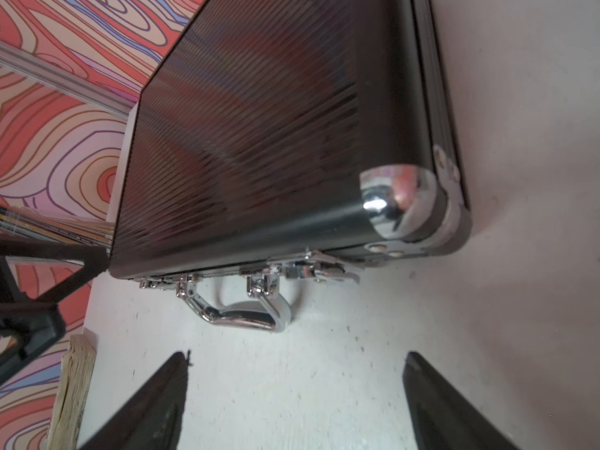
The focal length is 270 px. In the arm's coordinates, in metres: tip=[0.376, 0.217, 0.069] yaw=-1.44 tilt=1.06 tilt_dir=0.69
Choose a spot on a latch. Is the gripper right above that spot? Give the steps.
Latch: at (320, 271)
Spot straight below the gripper: (377, 356)
Error right in the image ≈ 0.003 m
Error up in the image ≈ 0.033 m
Image right, in the arm's axes = (cos(yaw), sin(yaw)) = (cos(-1.44), sin(-1.44)) = (0.130, -0.991)
Image up, in the arm's axes = (-sin(yaw), cos(yaw)) = (0.991, 0.130)
Move = error right * image right + error up * image up = 0.003 * (0.130, -0.991) + 0.033 * (0.991, 0.130) = (0.033, 0.001) m
New position = tip + move = (0.376, 0.217) + (0.033, 0.001) = (0.409, 0.218) m
Distance to move = sqrt(0.033^2 + 0.001^2) = 0.033 m
Lined up (within 0.02 m)? 0.033 >= 0.02, so no
